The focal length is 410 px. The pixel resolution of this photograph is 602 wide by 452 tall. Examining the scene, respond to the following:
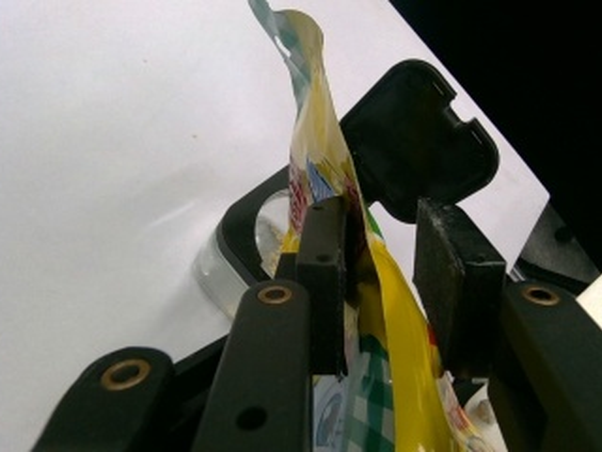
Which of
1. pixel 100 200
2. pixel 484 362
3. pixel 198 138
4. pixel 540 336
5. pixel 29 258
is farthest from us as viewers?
pixel 198 138

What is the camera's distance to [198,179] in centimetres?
29.3

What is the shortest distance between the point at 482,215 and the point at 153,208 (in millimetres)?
306

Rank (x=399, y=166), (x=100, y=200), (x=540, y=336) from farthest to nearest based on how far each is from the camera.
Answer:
(x=100, y=200) > (x=399, y=166) > (x=540, y=336)

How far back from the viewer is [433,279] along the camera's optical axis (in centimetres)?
9.2

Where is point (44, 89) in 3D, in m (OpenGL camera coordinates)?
(-0.160, 0.086, -0.272)

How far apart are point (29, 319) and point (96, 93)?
148 mm

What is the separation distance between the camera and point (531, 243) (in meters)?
1.38

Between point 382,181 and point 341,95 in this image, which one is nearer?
point 382,181

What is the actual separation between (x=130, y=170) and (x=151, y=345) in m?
0.11

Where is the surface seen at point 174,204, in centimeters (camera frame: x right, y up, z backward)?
(-8.3, 1.4, -28.1)

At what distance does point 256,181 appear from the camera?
0.31m

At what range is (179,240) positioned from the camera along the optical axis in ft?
0.90

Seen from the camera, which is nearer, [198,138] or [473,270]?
[473,270]

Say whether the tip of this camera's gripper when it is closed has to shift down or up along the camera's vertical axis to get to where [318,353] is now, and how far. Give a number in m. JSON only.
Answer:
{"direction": "down", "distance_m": 0.023}

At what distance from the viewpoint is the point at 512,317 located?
0.224ft

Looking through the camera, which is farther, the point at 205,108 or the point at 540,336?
the point at 205,108

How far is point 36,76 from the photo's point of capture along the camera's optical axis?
0.893ft

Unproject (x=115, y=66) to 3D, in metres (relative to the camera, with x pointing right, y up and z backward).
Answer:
(-0.128, 0.110, -0.296)

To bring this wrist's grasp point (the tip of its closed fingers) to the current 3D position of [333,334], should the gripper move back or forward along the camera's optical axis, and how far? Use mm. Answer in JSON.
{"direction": "back", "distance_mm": 30}

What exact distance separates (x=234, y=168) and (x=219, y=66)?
0.289ft

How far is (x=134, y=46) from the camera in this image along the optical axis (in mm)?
306

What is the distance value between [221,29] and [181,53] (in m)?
0.05

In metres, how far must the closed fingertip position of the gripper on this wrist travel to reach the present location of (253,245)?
0.10

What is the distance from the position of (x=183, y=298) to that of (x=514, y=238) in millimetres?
331

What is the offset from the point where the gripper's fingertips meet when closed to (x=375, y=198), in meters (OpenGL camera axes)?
(0.022, 0.018, -0.122)

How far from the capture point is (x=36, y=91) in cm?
26.9
